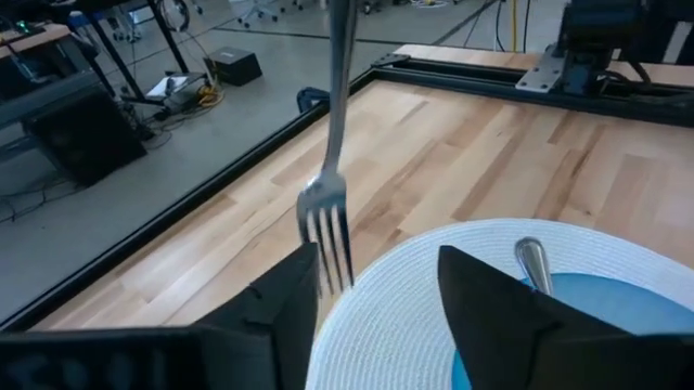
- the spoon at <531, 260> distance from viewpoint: 24.8 cm
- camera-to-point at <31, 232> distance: 205.5 cm
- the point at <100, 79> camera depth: 234.4 cm
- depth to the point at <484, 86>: 58.0 cm
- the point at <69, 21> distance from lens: 248.6 cm
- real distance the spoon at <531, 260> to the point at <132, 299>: 41.4 cm
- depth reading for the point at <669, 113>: 43.9 cm
